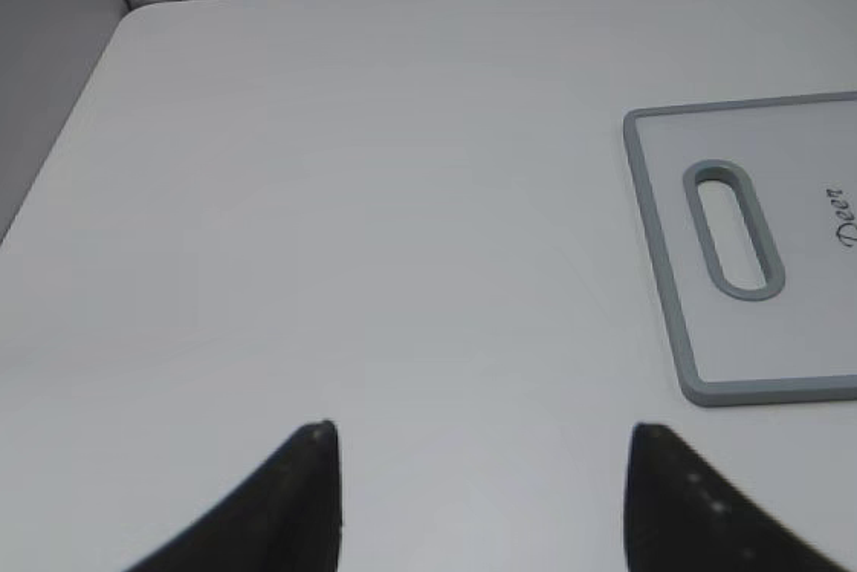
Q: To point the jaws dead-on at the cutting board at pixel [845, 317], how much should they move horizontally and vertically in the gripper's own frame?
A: It's 8 inches to the right and 3 inches down in the gripper's frame.
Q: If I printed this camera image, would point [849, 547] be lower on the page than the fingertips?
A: Yes.
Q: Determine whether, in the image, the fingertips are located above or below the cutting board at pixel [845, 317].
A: The fingertips appear below the cutting board at pixel [845, 317] in the image.
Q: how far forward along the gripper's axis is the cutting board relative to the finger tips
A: 10 inches from the fingertips.
